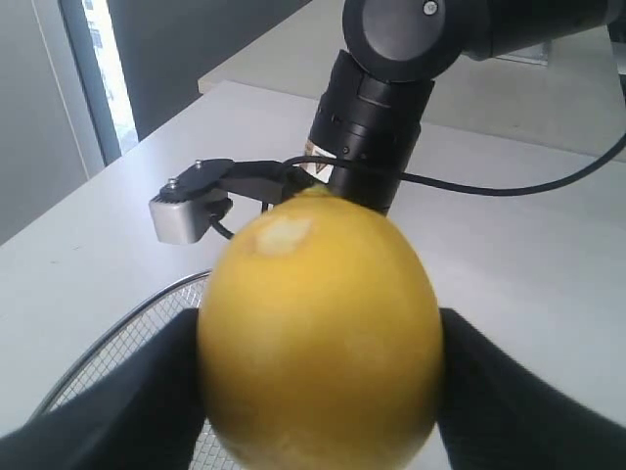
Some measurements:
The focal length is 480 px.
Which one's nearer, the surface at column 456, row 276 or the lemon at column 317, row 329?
the lemon at column 317, row 329
